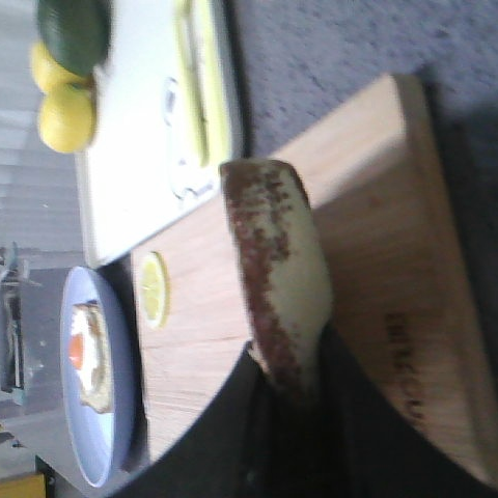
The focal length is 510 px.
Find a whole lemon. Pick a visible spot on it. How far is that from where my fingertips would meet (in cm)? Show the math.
Where the fingertips would meet: at (298, 377), depth ≈ 11.7 cm
Whole lemon: at (65, 119), depth ≈ 56.2 cm
Ahead = object depth − fingertip depth = 56.2 − 11.7 = 44.5 cm
Right of the fingertips ≈ -24.2 cm
Down from the fingertips ≈ -16.0 cm
Distance = √(ahead² + right² + down²) = √(44.5² + (-24.2)² + (-16.0)²) = 53.1 cm
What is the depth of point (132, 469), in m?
0.512
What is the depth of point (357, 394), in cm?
8.6
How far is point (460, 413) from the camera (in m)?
0.170
